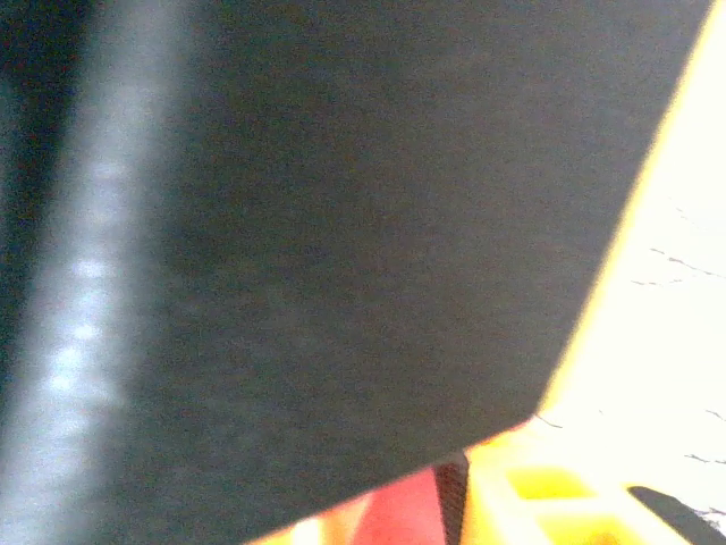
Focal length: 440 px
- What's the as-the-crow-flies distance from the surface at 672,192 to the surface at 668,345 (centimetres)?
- About 3.3 cm
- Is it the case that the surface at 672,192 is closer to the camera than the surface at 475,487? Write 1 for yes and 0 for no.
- 0
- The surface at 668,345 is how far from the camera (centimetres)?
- About 8.9 cm
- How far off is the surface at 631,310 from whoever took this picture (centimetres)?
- About 9.3 cm
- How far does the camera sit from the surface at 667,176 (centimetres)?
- About 9.7 cm
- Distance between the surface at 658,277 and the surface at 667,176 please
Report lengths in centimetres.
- About 2.3 cm
